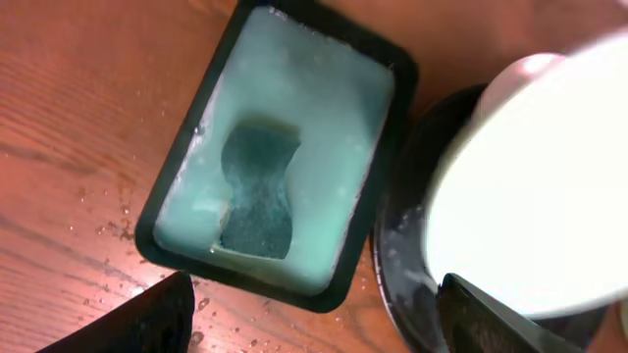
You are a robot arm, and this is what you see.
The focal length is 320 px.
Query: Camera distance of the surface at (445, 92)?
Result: The camera is 381 mm from the surface at (445, 92).
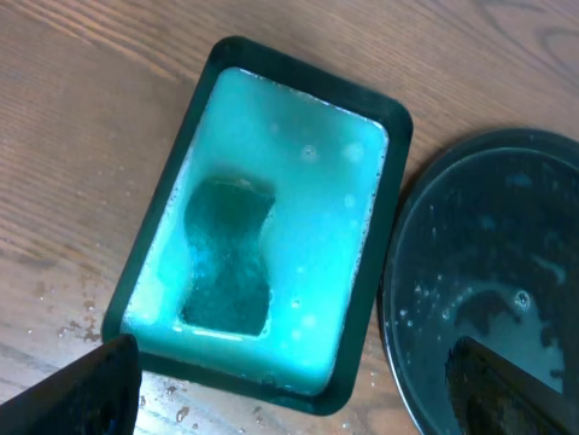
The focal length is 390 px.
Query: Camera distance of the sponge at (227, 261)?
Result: The camera is 320 mm from the sponge at (227, 261).
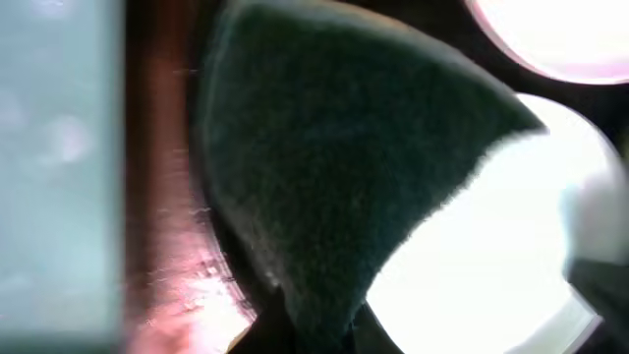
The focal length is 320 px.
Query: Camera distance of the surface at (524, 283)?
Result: The camera is 194 mm from the surface at (524, 283).
